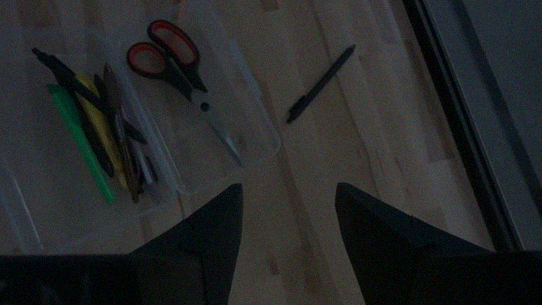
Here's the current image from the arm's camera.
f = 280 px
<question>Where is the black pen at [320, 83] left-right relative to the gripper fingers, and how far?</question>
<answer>Right 5.3 cm</answer>
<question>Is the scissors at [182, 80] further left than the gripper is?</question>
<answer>Yes</answer>
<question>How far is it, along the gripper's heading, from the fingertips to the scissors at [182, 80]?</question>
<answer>22.7 cm</answer>
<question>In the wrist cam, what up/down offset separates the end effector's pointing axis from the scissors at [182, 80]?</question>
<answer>Up 2.3 cm</answer>
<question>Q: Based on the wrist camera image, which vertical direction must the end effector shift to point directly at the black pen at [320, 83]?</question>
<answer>Up</answer>
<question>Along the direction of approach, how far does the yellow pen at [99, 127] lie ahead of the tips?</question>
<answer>17.2 cm</answer>
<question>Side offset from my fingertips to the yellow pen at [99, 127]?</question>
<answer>Left 18.4 cm</answer>
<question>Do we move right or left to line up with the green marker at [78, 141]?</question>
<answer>Left</answer>
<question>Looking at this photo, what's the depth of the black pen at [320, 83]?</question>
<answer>35.1 cm</answer>
